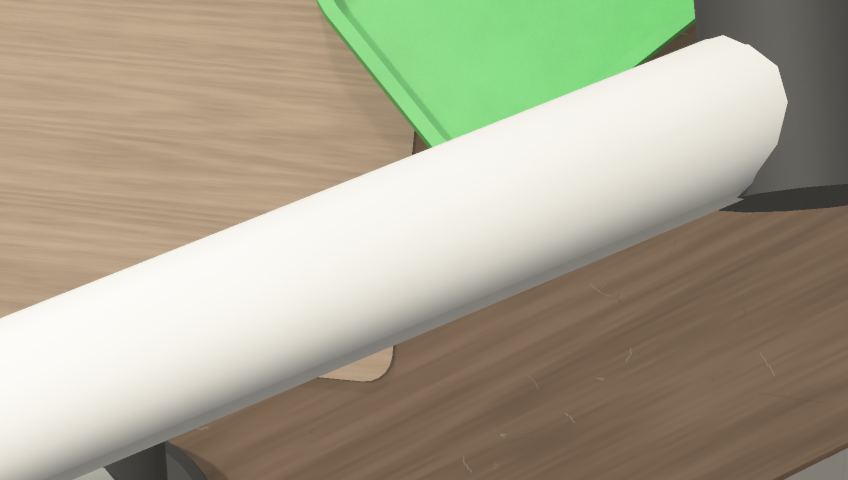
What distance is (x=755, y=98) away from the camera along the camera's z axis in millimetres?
1031

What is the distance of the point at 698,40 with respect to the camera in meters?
1.06

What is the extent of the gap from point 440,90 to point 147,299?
453 millimetres

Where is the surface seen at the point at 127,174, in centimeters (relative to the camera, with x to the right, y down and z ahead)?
(-11.5, -2.5, 140.3)

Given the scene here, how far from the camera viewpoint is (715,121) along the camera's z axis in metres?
1.02

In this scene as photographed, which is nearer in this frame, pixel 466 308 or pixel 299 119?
pixel 466 308

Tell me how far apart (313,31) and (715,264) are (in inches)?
7.09

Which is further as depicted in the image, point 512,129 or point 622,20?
point 622,20

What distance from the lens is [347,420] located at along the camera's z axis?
4.576 ft

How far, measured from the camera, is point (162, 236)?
1.40 metres

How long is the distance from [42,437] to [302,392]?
454mm

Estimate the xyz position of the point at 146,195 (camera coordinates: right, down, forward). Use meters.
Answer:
(-0.107, -0.017, 1.402)

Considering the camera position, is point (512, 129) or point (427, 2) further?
point (427, 2)

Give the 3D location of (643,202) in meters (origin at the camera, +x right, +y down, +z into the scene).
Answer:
(0.062, -0.011, 1.018)

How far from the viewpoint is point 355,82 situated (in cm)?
140.6

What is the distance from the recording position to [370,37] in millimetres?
1405

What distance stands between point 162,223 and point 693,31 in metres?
0.22

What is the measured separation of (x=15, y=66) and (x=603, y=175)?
451 millimetres

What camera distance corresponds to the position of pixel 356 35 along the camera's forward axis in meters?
1.39

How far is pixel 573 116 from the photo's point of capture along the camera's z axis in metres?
1.02

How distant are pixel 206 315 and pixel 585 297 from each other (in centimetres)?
45.2
